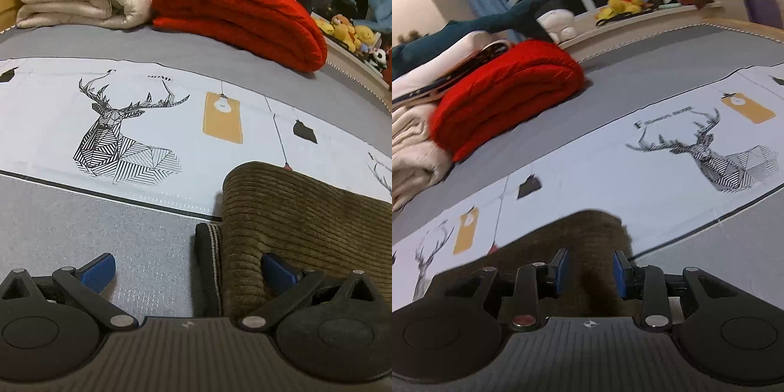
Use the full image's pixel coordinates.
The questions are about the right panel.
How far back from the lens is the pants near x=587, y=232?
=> About 8.4 in.
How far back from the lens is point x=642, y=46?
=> About 34.6 in.
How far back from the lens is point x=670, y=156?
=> About 12.8 in.
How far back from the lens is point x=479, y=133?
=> About 28.8 in.
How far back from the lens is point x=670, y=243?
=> About 9.2 in.
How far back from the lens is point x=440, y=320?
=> About 1.9 in.
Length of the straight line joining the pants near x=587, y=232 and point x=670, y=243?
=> About 3.7 in.
